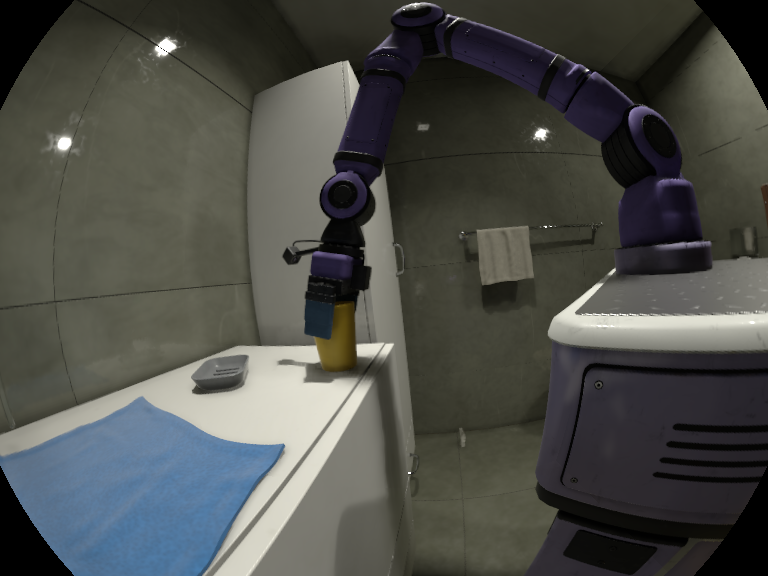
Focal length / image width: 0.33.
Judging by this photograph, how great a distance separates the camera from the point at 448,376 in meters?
1.335

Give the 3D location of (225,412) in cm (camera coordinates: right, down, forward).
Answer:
(-18.5, 14.5, 23.3)

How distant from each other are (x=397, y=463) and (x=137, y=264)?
2.067 ft

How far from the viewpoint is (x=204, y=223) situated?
50.5 centimetres

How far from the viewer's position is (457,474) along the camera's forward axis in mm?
973

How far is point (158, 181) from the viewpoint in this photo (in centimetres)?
35.6

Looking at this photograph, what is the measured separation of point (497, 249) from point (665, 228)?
1002 mm

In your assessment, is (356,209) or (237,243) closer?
(356,209)

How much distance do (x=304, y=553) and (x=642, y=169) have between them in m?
0.564

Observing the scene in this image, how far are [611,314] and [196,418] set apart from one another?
382 millimetres

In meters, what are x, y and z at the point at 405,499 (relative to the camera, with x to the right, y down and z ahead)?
(0.050, 0.492, 0.448)

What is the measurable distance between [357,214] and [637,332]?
1.095 feet

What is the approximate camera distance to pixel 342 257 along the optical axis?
332 mm

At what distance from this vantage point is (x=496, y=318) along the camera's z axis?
1.267 meters

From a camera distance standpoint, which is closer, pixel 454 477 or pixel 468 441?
pixel 454 477

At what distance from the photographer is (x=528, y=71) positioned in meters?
0.253

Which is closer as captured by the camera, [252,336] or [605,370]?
[605,370]

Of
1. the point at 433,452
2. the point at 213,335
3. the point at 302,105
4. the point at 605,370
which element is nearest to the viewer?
the point at 605,370

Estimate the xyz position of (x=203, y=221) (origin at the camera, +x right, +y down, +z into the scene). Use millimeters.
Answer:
(-442, -163, 501)

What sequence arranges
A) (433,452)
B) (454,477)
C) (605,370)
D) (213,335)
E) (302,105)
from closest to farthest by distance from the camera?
(605,370), (213,335), (302,105), (454,477), (433,452)

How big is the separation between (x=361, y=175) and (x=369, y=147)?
0.045 m

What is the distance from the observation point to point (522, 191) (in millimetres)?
1191

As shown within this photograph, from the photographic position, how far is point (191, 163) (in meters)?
0.444
